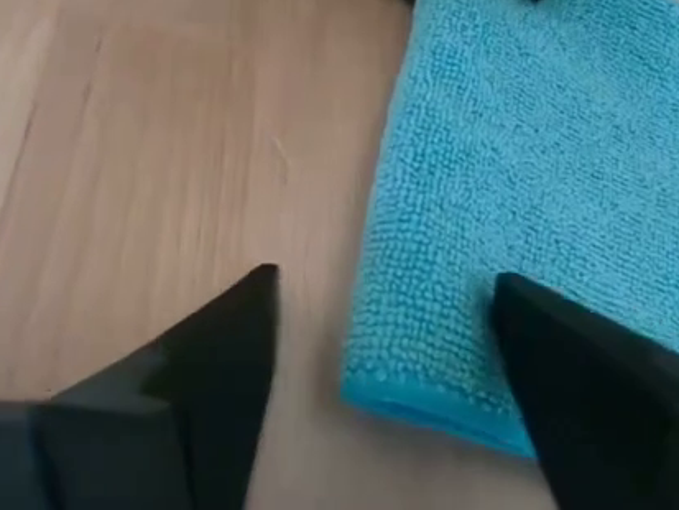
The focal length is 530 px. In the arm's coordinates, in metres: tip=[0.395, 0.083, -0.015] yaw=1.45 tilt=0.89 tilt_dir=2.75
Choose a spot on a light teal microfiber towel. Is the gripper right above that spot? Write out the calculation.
Light teal microfiber towel: pixel (623, 157)
Spot straight below the gripper: (388, 305)
Error right in the picture ≈ 0.074 m
Error up in the picture ≈ 0.050 m
Picture right, in the arm's axes = (cos(yaw), sin(yaw)) = (cos(1.45), sin(1.45)) = (0.121, 0.993)
Picture up, in the arm's axes = (-sin(yaw), cos(yaw)) = (-0.993, 0.121)
Move = error right × picture right + error up × picture up = 0.074 × (0.121, 0.993) + 0.050 × (-0.993, 0.121) = (-0.041, 0.080) m
Goal = tip + move = (0.395, 0.083) + (-0.041, 0.080) = (0.354, 0.163) m
Distance to move = √((-0.041)² + 0.080²) = 0.090 m
Lined up (within 0.02 m)? 0.090 ≥ 0.02, so no
